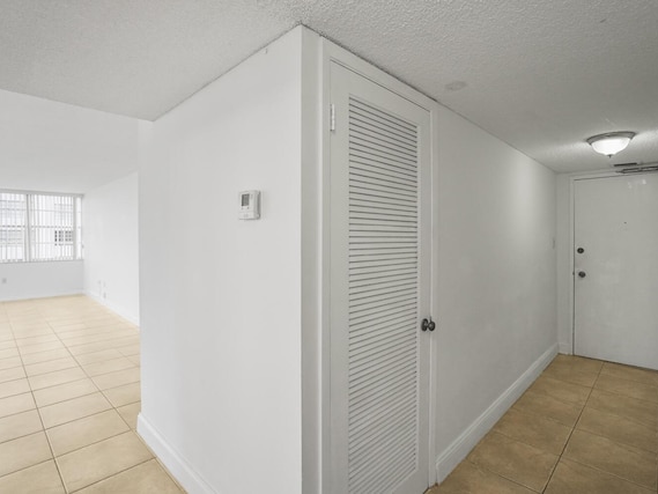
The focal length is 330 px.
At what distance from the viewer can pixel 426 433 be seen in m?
1.91

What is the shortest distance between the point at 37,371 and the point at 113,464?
2250 mm

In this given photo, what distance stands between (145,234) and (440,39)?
2142mm

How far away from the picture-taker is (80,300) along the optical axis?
24.2 feet

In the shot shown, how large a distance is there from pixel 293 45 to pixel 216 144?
646 mm

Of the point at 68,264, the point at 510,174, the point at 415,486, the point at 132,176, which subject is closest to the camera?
the point at 415,486

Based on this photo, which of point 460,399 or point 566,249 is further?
point 566,249

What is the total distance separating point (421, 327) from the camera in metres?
1.86

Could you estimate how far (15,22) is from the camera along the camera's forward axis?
1.22 metres

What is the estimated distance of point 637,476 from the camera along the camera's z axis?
2.04m

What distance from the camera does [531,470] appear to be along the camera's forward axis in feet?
6.89

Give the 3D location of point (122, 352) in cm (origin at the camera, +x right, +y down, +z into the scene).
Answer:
(-258, 131, 418)

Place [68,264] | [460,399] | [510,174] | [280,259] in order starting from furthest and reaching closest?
[68,264] > [510,174] > [460,399] > [280,259]

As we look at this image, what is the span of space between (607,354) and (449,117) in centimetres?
377

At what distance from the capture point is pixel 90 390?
3.18 metres

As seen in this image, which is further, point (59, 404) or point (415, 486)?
point (59, 404)

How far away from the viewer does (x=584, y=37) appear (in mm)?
1303

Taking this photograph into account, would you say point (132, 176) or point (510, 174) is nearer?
point (510, 174)

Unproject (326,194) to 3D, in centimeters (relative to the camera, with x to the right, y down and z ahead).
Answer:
(-1, -21, 132)

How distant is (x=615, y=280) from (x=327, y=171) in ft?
13.9

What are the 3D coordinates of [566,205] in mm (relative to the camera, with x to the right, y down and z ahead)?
(2925, -513, 4071)

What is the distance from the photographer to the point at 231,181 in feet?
5.20

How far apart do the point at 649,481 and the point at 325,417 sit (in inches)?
86.5
